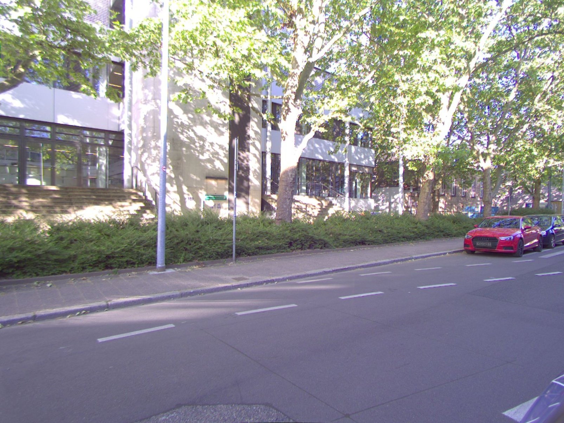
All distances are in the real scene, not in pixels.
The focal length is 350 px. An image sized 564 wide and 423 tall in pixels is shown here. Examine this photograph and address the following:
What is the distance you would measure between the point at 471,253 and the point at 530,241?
2174mm

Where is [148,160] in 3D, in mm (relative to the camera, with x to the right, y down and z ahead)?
(-6320, -2325, 16529)

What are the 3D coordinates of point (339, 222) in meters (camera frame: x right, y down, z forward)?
(2.31, 0.43, 14.09)

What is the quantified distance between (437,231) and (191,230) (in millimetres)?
12156

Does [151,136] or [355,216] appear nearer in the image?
[355,216]

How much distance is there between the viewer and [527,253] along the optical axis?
1273 cm

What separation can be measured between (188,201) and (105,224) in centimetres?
856

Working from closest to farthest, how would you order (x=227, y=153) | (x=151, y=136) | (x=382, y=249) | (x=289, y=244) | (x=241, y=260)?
1. (x=241, y=260)
2. (x=289, y=244)
3. (x=382, y=249)
4. (x=151, y=136)
5. (x=227, y=153)

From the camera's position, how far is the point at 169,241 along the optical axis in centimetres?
895

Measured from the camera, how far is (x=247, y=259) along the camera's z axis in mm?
9573

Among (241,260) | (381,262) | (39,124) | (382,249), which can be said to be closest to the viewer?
(241,260)

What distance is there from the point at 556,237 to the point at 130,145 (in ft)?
63.7

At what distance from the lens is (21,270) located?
6655mm

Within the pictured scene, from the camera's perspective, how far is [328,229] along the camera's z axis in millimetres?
12971

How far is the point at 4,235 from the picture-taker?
23.0ft

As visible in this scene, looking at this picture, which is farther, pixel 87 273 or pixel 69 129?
pixel 69 129

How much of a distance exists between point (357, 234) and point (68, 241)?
9.19 m

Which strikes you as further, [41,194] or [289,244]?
[41,194]

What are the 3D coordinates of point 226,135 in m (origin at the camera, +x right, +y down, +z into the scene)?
(-2.95, -3.83, 18.38)

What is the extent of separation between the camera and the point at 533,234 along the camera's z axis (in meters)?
12.9

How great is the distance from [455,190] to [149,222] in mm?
52056

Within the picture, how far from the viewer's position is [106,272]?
7.44m

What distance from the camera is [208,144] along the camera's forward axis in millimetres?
17775
